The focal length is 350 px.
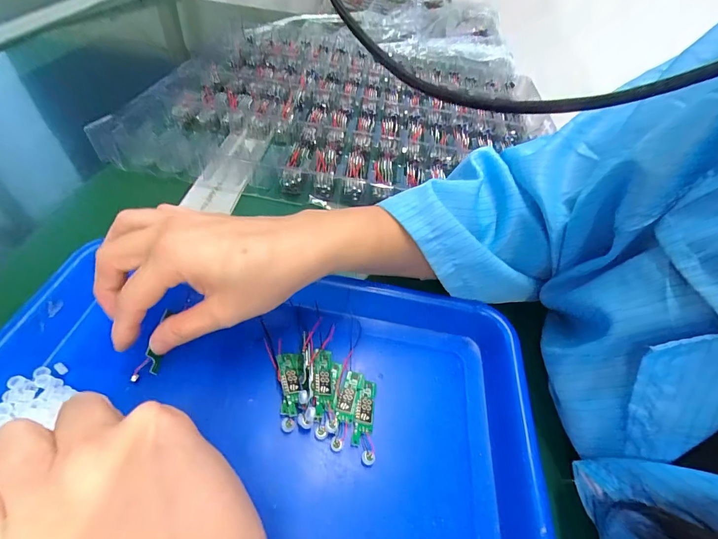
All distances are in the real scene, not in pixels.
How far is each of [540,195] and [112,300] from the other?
11.15 inches

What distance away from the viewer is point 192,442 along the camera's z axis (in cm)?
13.5

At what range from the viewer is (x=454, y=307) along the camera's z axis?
0.27m

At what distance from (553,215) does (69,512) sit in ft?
0.93

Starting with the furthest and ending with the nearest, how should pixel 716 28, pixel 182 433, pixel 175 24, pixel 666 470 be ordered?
pixel 175 24
pixel 716 28
pixel 666 470
pixel 182 433

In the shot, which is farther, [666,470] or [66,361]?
[66,361]

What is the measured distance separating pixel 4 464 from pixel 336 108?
47.4 cm

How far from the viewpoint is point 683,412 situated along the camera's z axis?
0.16 m

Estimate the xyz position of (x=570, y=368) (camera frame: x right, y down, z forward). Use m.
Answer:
(0.131, 0.062, 0.215)

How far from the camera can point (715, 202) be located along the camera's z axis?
0.16 meters

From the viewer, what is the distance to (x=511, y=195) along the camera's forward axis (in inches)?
10.01

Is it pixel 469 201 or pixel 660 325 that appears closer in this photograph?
pixel 660 325

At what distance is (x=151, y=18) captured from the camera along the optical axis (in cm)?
80.2

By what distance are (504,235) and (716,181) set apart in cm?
11.4

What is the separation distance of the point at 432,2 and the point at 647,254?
114.4 cm

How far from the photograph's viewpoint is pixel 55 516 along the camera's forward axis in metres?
0.11

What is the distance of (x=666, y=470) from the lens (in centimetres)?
15.6

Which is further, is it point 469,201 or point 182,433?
point 469,201

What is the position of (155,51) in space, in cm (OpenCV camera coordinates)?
(-50.6, -54.2, 86.3)

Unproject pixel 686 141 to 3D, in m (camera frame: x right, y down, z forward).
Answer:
(0.158, -0.062, 0.168)

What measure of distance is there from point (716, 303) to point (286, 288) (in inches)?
8.01

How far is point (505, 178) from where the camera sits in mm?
259

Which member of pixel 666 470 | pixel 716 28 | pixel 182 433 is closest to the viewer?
pixel 182 433
